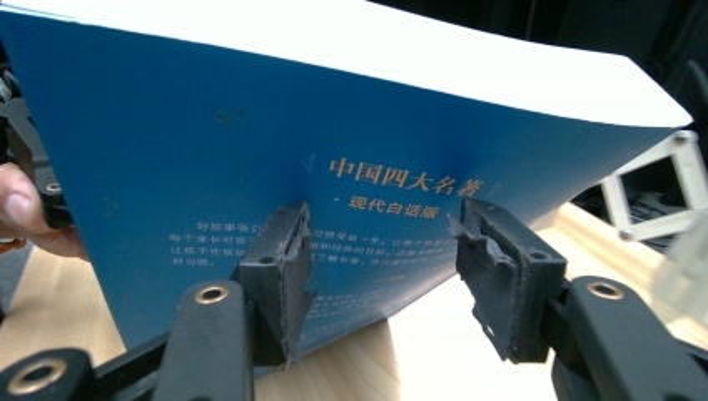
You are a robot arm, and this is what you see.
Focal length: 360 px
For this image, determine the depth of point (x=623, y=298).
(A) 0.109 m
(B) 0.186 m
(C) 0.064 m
(C)
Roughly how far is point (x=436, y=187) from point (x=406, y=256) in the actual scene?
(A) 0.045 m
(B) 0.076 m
(A)
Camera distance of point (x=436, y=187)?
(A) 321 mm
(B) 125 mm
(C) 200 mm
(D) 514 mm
(B)
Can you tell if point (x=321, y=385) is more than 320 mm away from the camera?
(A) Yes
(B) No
(B)
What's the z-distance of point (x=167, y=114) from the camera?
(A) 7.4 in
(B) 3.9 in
(B)
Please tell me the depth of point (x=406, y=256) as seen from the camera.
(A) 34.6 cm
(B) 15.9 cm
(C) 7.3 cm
(B)
